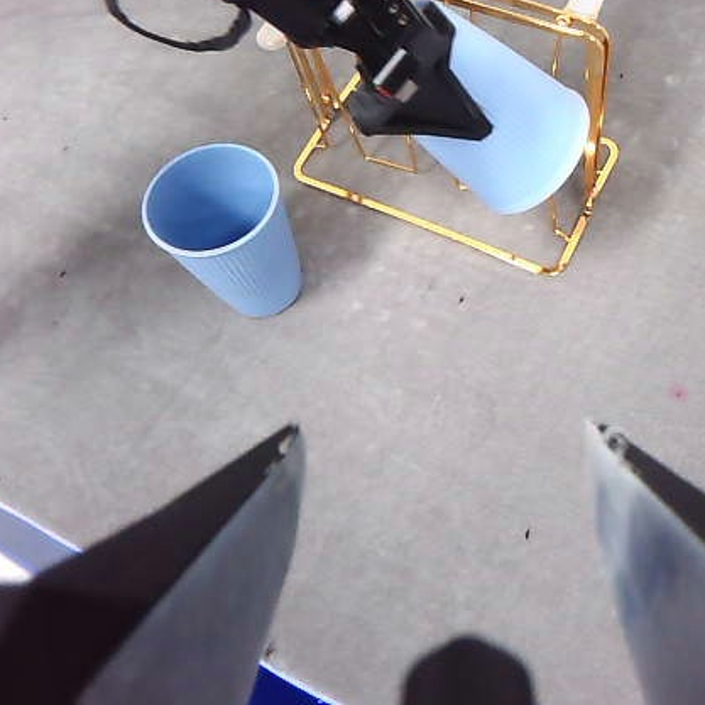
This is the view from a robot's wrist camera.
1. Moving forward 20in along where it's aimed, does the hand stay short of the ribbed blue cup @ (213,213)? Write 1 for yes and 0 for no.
0
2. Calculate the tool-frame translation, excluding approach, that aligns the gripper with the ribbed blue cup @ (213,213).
Move 166mm left and 63mm down.
